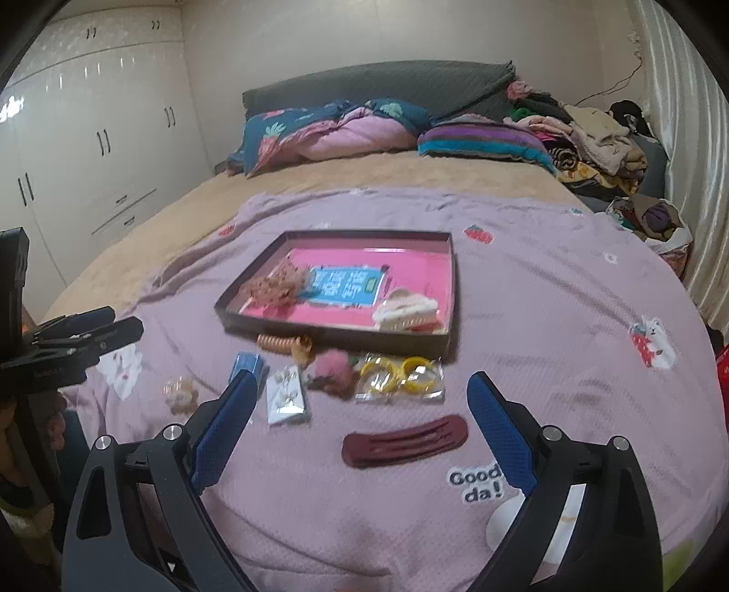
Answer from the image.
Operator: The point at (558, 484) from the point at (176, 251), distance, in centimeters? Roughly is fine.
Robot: 85 centimeters
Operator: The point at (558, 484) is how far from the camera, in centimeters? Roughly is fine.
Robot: 5 centimeters
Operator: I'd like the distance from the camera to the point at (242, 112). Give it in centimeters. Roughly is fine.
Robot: 200 centimeters
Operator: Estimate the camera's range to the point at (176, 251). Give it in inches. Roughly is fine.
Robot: 25 inches
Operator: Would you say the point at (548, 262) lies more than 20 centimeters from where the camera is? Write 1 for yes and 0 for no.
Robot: 1
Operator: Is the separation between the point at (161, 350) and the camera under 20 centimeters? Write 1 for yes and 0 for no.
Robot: 0
